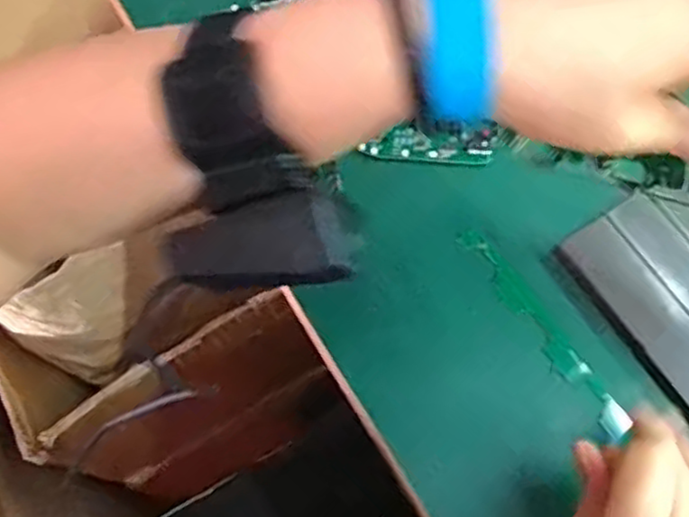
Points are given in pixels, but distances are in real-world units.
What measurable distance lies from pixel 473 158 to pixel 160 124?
238 millimetres

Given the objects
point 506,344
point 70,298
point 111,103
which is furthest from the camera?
point 70,298

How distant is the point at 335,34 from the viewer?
0.769ft

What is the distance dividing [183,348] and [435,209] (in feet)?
1.07

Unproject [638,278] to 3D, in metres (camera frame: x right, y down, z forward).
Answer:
(0.168, 0.011, 0.397)

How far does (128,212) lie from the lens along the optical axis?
10.74 inches

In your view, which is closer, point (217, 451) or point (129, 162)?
point (129, 162)

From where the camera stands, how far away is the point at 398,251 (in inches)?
16.69

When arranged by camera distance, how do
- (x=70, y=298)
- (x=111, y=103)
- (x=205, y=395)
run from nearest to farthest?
(x=111, y=103) < (x=70, y=298) < (x=205, y=395)

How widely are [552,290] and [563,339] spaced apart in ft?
0.10

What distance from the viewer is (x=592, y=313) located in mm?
399

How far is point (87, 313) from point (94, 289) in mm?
31

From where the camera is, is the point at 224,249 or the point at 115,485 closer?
the point at 224,249

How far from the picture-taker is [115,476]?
77.1 cm

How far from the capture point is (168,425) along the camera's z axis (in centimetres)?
76.6

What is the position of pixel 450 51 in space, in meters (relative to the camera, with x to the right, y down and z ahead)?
(0.034, -0.067, 0.228)

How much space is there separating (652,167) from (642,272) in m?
0.09

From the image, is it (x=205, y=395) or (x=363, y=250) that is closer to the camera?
(x=363, y=250)

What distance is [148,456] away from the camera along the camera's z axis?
778mm

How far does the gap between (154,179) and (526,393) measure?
24.3cm

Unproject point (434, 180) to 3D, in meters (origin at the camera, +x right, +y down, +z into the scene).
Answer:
(0.056, -0.048, 0.436)

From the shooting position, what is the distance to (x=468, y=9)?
225mm

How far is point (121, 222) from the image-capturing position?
276 mm
